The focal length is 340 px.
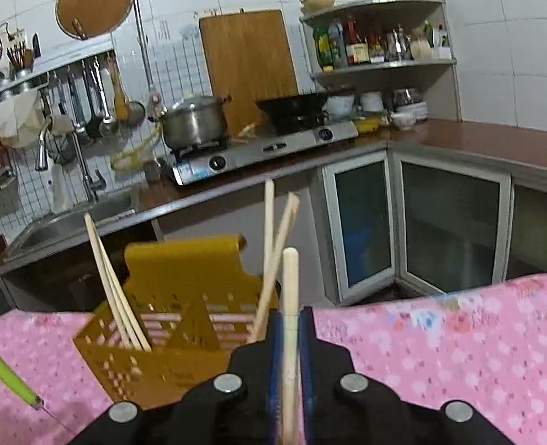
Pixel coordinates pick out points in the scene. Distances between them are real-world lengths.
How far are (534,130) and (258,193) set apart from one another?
1.192m

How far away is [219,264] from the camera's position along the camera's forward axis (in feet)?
0.835

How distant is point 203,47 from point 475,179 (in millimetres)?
1290

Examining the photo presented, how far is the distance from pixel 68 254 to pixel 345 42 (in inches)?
60.26

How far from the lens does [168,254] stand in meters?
0.263

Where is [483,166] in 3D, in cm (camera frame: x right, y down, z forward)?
(62.8, -17.1, 87.5)

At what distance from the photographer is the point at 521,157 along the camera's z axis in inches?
30.76

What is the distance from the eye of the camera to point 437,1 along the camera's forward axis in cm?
125.7

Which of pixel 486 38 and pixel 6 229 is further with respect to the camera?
pixel 6 229

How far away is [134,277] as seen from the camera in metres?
0.277

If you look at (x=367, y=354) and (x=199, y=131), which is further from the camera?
(x=199, y=131)

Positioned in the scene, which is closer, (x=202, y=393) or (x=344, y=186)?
(x=202, y=393)

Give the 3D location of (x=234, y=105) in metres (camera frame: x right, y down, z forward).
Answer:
(-0.189, -0.552, 1.545)

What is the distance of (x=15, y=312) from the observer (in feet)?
1.699

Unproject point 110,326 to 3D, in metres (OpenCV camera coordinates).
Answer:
(-0.143, 0.089, 0.261)

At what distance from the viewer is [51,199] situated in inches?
50.84

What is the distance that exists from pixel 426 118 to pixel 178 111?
4.216 ft

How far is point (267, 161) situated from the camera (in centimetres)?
119.0

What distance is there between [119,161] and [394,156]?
115.4cm

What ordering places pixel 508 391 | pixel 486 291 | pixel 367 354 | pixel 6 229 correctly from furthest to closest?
pixel 6 229, pixel 486 291, pixel 367 354, pixel 508 391

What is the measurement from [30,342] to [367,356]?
514 millimetres

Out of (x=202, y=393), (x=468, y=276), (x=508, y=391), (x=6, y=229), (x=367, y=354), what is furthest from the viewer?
(x=6, y=229)

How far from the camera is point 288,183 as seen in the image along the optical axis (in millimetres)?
1214
